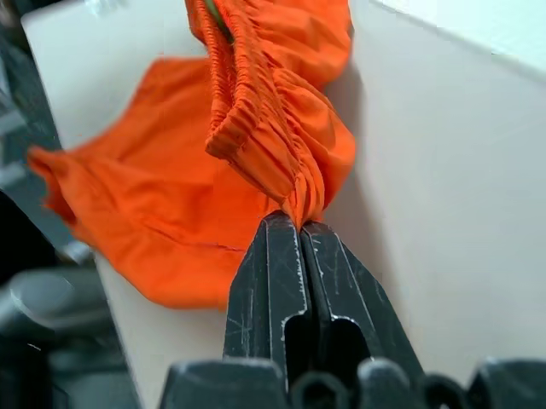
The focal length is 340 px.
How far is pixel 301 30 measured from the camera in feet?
0.670

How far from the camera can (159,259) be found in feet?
0.653

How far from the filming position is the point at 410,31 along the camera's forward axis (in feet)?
1.111

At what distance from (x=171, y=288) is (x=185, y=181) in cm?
8.6

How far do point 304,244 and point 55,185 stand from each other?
24.8 centimetres

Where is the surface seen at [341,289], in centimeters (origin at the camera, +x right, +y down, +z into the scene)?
(1.3, 1.6, 6.2)

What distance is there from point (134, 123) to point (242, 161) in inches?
9.12

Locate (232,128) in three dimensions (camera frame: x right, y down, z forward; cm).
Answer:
(-0.9, -1.9, 8.7)

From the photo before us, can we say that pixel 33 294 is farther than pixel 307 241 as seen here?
Yes

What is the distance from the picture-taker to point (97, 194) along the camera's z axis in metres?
0.235

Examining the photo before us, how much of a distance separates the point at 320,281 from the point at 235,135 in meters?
0.044

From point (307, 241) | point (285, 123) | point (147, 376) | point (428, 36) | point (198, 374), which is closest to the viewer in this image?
point (198, 374)

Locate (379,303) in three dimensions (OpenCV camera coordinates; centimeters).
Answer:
(2.0, 1.8, 6.1)

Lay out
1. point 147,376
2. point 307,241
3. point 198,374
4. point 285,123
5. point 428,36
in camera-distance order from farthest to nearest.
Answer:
1. point 428,36
2. point 147,376
3. point 285,123
4. point 307,241
5. point 198,374

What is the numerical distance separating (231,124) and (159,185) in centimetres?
16.8

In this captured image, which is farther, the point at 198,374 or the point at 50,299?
the point at 50,299

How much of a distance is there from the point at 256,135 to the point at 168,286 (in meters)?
0.121

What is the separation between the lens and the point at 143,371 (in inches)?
8.08

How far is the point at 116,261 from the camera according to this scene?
201mm

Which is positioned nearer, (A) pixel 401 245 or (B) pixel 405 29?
(A) pixel 401 245

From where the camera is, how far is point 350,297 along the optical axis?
0.061m

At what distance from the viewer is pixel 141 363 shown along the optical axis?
0.683ft

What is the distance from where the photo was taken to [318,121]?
12.9 cm
